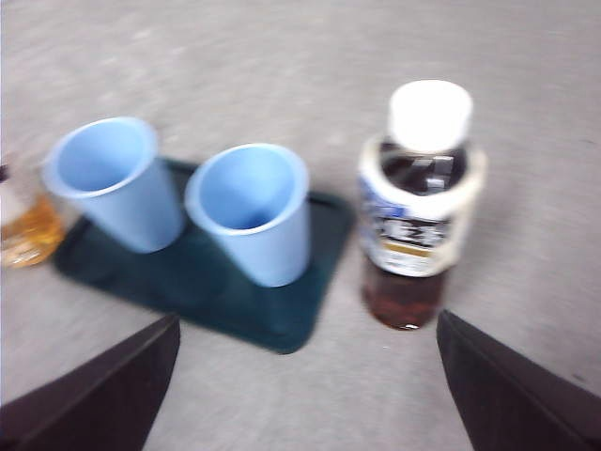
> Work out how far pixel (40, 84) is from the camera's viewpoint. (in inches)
23.5 inches.
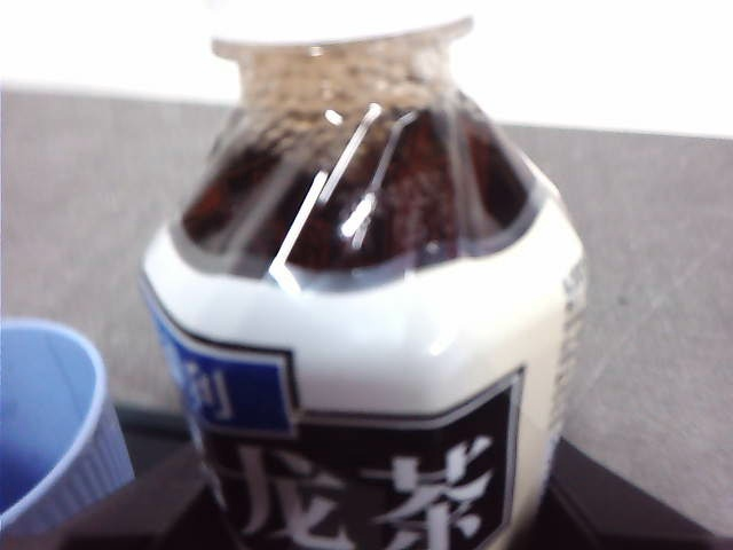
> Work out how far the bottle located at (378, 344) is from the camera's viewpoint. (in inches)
2.0 inches.
